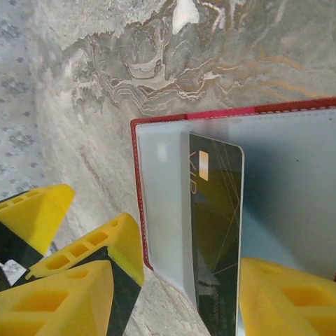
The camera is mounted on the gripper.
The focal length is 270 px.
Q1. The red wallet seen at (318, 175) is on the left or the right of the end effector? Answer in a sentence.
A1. From the hand's current position, the red wallet seen at (318, 175) is to the right.

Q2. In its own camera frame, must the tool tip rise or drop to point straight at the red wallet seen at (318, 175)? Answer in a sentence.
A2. For pointing at the red wallet seen at (318, 175), the required shift in the wrist image is up.

